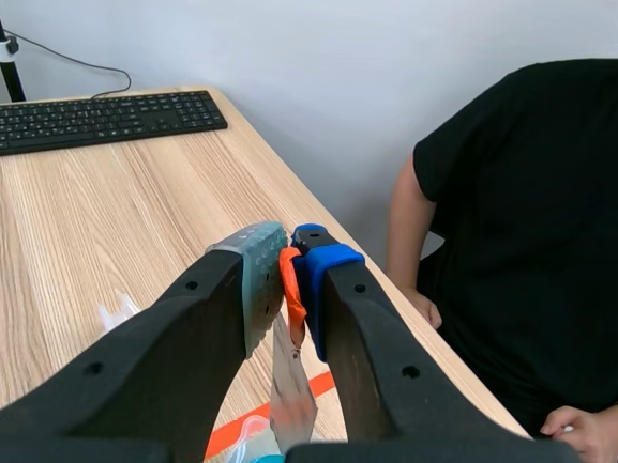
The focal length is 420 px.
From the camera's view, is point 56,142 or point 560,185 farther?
point 56,142

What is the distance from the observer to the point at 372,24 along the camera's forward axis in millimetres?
746

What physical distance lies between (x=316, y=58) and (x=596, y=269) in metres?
0.595

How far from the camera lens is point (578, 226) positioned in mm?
549

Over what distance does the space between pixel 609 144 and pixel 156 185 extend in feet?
2.060

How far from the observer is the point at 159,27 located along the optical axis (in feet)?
2.658

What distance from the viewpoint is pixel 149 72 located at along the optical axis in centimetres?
87.4

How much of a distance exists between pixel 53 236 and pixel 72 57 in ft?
1.742

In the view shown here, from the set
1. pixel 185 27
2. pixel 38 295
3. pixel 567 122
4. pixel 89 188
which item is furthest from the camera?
pixel 185 27

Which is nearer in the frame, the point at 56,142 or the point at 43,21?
the point at 56,142

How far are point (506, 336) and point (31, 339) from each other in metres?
0.622

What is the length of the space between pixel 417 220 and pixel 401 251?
64mm

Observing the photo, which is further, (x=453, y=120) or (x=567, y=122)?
(x=453, y=120)

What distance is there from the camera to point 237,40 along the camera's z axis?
0.801m

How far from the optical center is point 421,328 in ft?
1.742

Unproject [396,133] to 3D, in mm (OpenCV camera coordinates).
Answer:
(186, -209, 879)

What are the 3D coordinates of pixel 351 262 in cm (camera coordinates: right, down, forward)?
(1.1, 0.8, 10.3)

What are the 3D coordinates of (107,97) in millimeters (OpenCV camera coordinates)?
(-353, -235, 745)

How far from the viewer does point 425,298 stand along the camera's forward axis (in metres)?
0.732

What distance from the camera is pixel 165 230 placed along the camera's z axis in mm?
574

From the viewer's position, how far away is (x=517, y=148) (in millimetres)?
595

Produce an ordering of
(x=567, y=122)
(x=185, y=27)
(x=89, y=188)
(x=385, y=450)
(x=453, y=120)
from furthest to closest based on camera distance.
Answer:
(x=185, y=27) > (x=453, y=120) > (x=89, y=188) > (x=567, y=122) > (x=385, y=450)

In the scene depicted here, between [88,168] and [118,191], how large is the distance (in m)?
0.069
